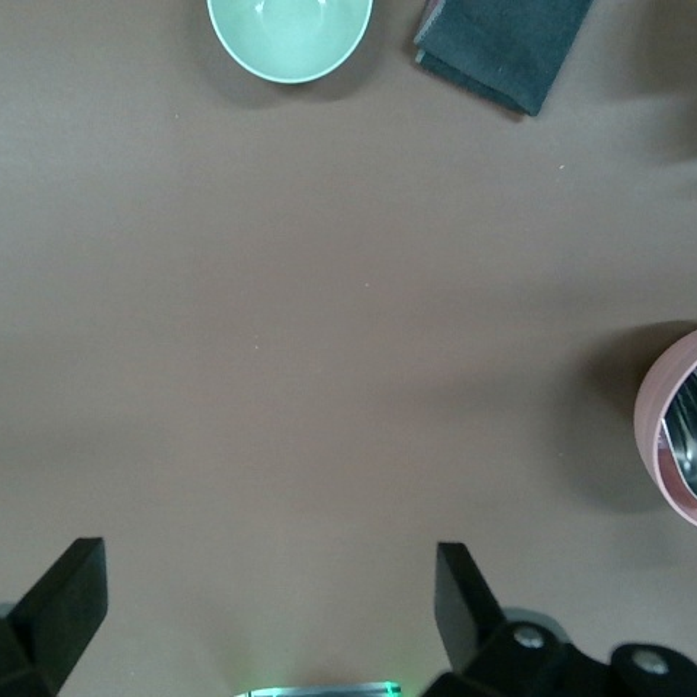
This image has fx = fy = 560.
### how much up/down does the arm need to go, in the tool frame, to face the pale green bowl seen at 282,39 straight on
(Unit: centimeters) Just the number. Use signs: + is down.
-27.5

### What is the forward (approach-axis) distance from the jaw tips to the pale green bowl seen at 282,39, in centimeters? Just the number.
32.0

